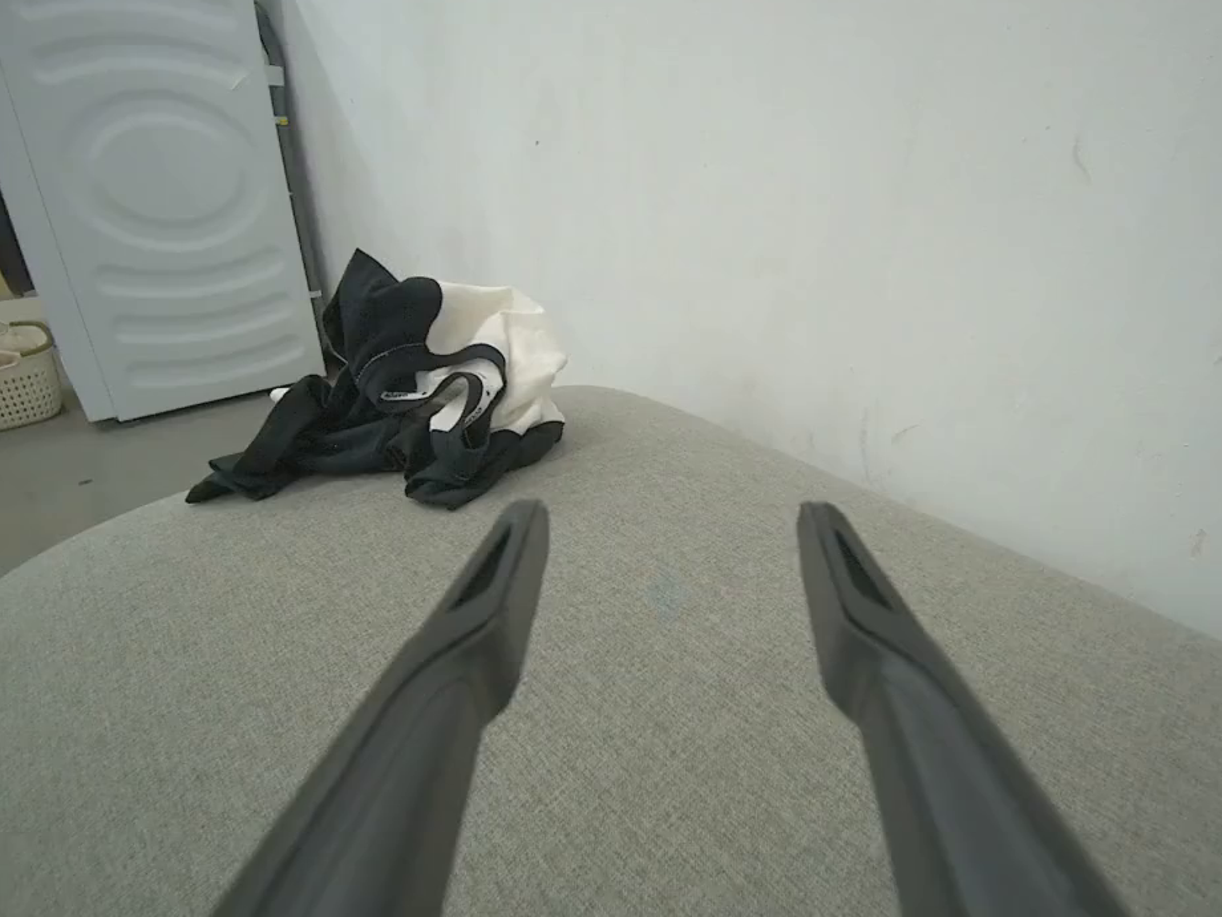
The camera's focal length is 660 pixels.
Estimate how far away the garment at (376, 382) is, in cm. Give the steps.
Real span ≈ 14.1 cm
Opposite edges: (375, 470), (379, 263)
Span in the image = √((379 - 375)² + (470 - 263)²) = 207 px
Distance from the camera = focal length · real span / span in the image = 660 · 14.1 / 207 = 45.0 cm
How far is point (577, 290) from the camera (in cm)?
86.8
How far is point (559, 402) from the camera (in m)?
0.61
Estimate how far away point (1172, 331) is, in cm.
41.3
